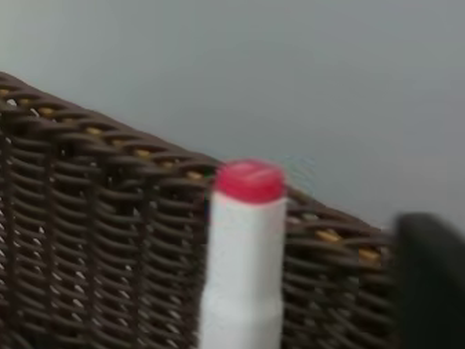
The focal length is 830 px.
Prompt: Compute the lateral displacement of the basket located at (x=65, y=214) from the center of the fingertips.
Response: 33 millimetres to the left

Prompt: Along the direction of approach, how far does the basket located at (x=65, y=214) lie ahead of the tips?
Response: about 181 millimetres

